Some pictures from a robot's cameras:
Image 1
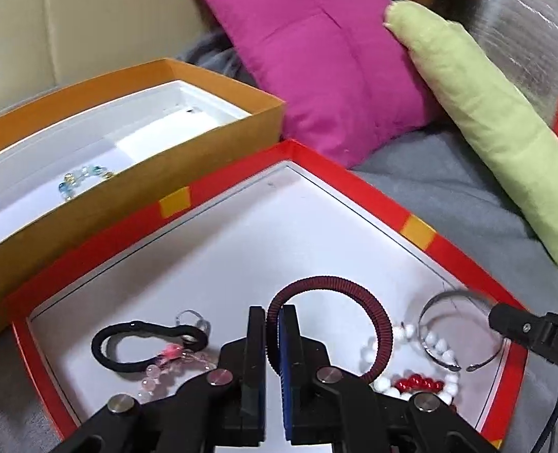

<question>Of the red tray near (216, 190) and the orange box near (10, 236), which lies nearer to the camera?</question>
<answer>orange box</answer>
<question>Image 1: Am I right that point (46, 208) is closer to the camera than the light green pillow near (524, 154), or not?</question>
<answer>yes</answer>
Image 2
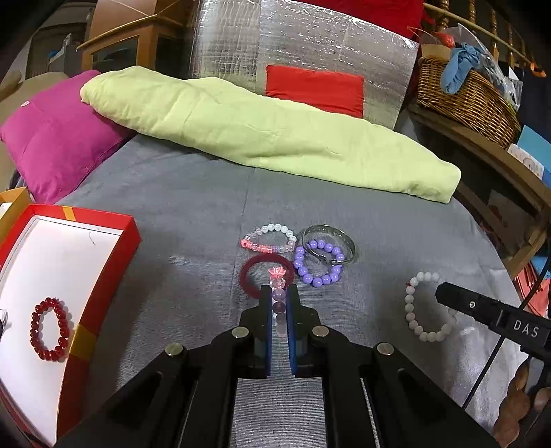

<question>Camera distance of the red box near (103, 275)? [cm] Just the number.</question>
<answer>12.3</answer>
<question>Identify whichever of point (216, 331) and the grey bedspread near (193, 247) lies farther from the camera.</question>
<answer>grey bedspread near (193, 247)</answer>
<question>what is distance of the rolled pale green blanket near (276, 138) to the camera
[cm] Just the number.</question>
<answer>32.1</answer>
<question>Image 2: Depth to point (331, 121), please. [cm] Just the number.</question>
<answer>36.6</answer>
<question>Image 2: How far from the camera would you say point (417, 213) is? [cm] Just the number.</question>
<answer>34.1</answer>
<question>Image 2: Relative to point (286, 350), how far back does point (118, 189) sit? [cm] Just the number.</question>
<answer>10.6</answer>
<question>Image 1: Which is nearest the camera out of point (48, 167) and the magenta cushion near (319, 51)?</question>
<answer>point (48, 167)</answer>
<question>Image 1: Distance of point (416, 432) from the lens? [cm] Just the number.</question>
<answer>5.5</answer>
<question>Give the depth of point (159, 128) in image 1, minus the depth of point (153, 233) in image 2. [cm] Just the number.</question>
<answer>9.6</answer>
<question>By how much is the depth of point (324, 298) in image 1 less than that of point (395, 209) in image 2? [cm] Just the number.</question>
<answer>12.9</answer>
